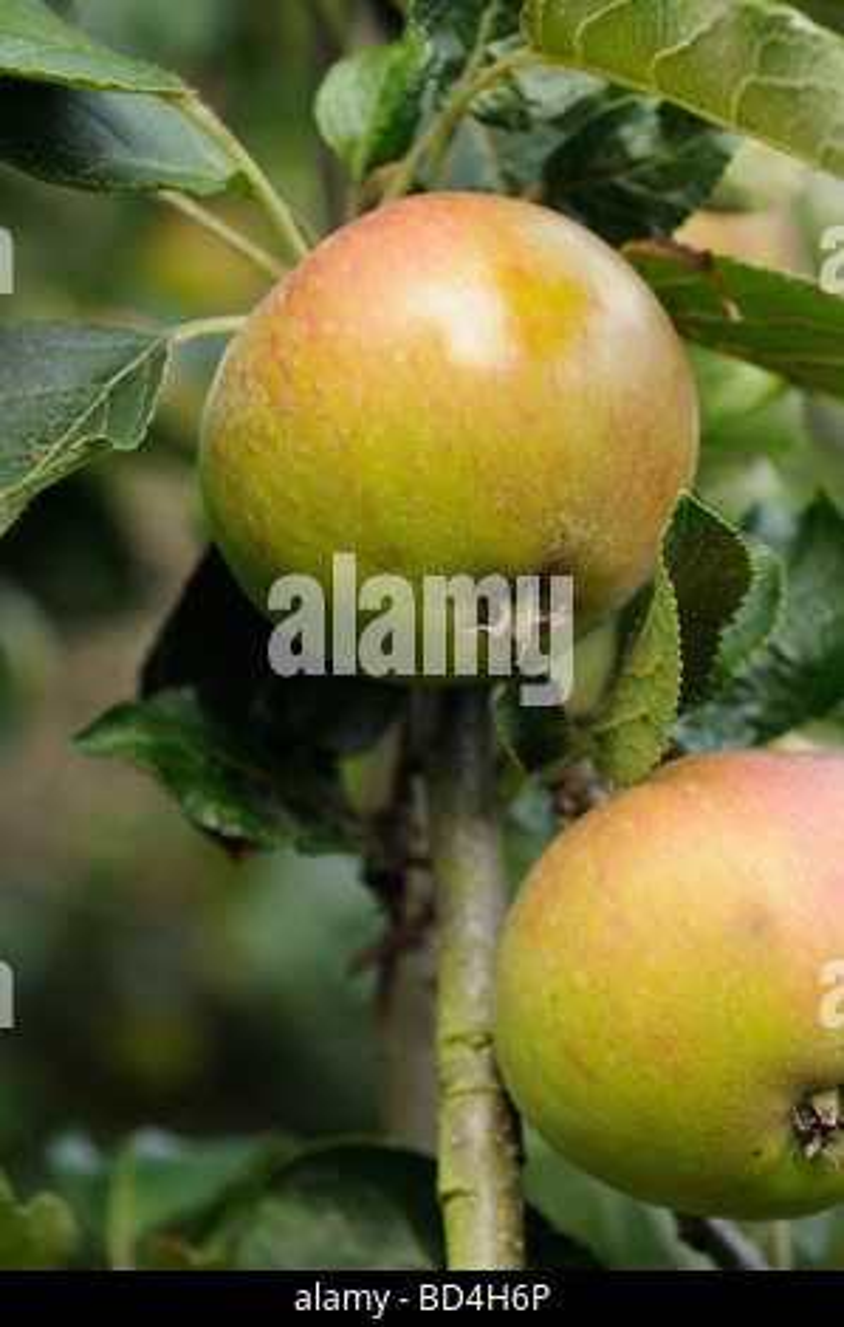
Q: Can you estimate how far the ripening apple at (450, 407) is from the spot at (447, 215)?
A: 1.4 inches
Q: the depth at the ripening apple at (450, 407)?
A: 14.2 inches
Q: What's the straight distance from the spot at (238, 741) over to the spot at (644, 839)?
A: 3.9 inches
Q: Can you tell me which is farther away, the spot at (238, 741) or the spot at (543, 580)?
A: the spot at (238, 741)
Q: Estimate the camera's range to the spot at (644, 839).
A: 14.4 inches
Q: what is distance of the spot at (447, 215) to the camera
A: 14.7 inches
